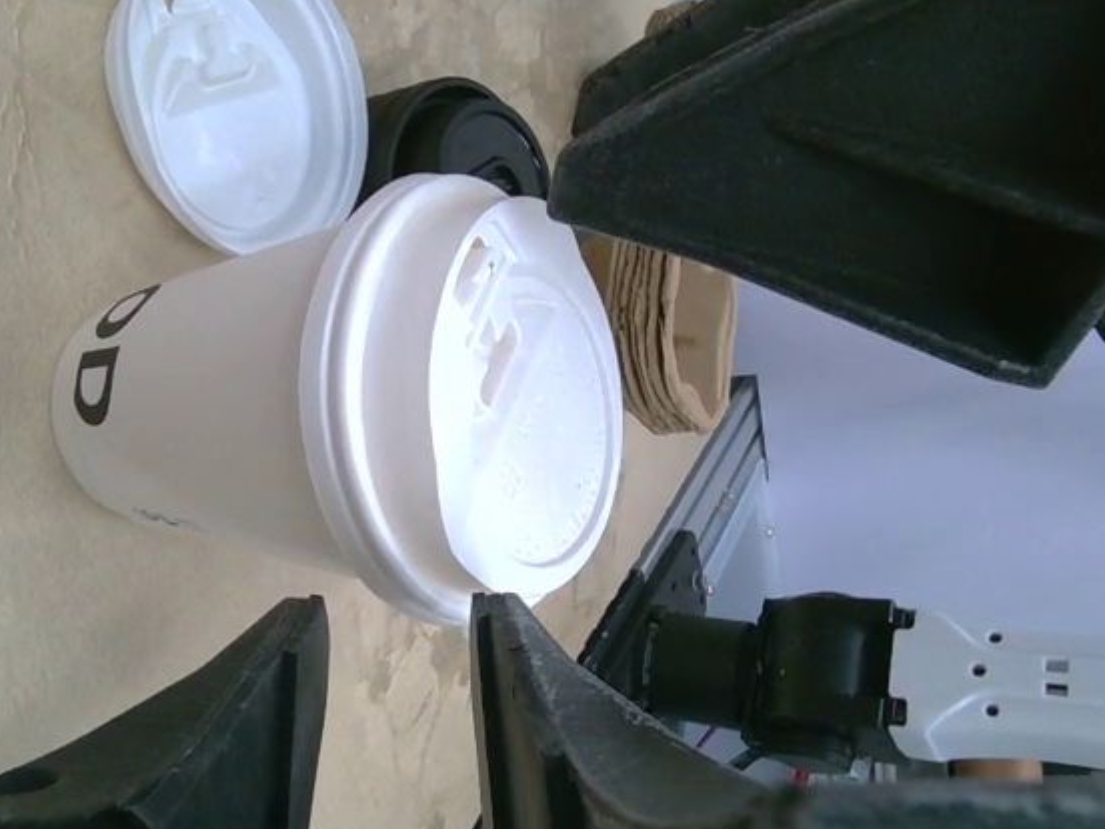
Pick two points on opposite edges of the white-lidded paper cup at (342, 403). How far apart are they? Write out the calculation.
True size ~ 8.0 cm
Endpoints: (275, 246), (434, 620)
Size in the image = sqrt((434 - 275)**2 + (620 - 246)**2) = 406 px
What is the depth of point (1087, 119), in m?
0.115
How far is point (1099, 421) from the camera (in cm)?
60.0
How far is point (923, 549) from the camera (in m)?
0.714
